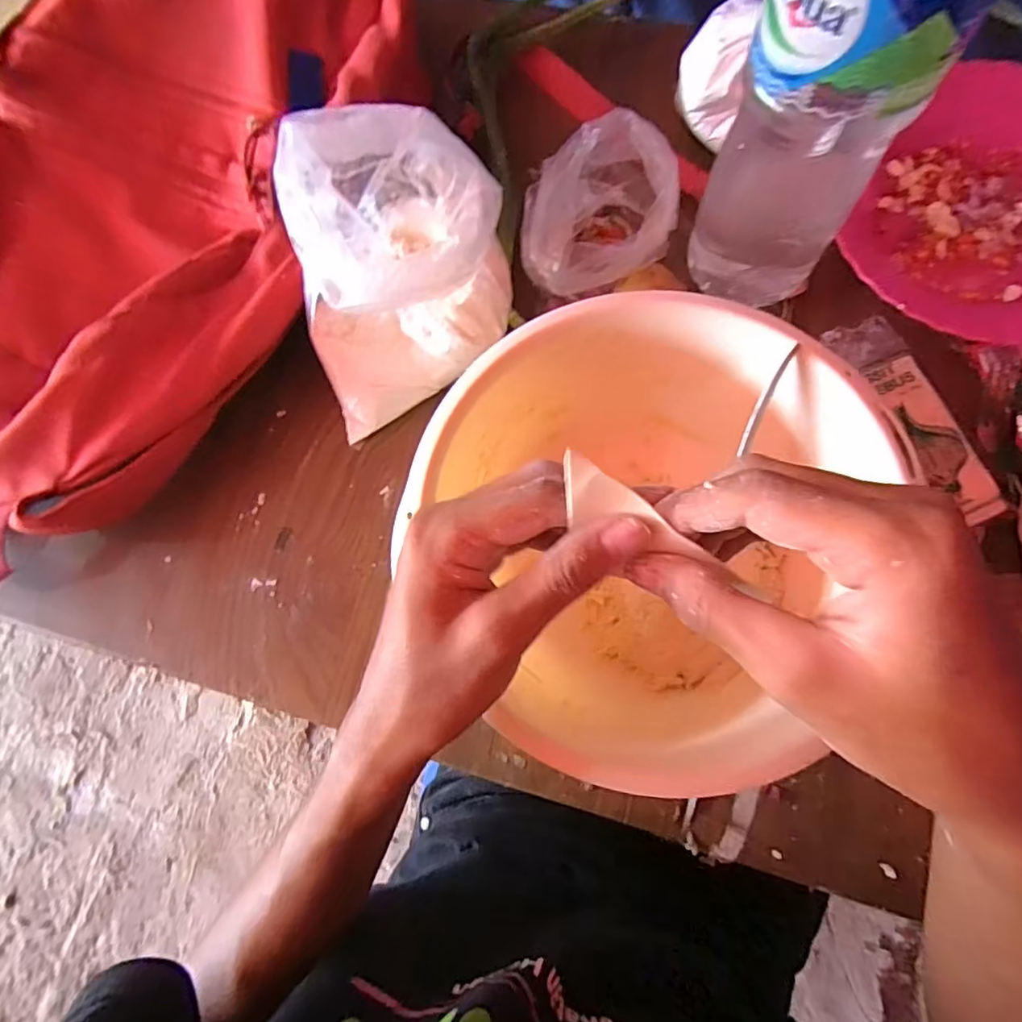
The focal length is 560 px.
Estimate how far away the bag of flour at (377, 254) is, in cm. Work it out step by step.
Edges: (304, 110), (382, 428)
Real size ≈ 21.1 cm
Size in the image = √((382 - 304)² + (428 - 110)²) = 327 px
Depth = focal length · real size / size in the image = 560 · 21.1 / 327 = 36.1 cm
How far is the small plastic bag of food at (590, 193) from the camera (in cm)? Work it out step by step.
Edges: (607, 112), (607, 291)
Real size ≈ 11.7 cm
Size in the image = 291 - 112 = 179 px
Depth = focal length · real size / size in the image = 560 · 11.7 / 179 = 36.6 cm
